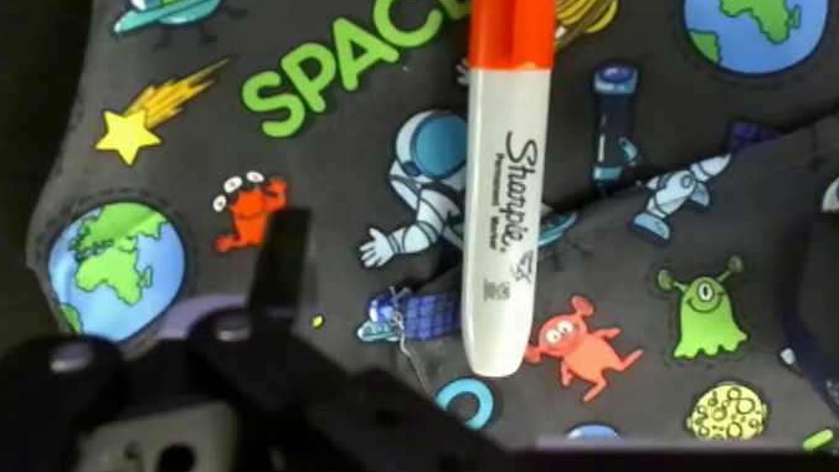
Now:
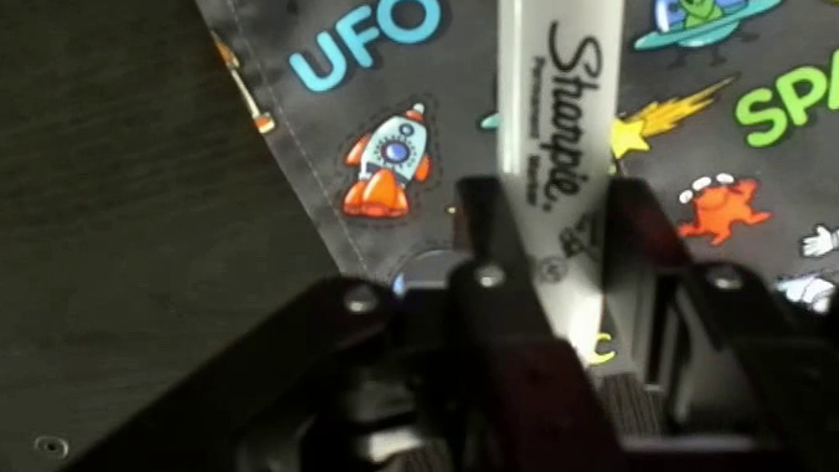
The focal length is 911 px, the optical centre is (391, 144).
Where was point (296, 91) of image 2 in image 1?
out of view
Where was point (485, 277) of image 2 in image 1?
on the gripper
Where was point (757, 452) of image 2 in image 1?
on the gripper
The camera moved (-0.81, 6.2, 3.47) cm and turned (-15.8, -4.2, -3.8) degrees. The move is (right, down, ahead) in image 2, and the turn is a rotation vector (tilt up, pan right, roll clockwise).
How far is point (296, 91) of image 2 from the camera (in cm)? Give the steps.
In image 1: out of view, so can't triangulate
Depth ≈ 27.0 cm
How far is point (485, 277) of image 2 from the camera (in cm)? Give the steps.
In image 1: it moves with the camera, so can't triangulate
Depth ≈ 12.7 cm
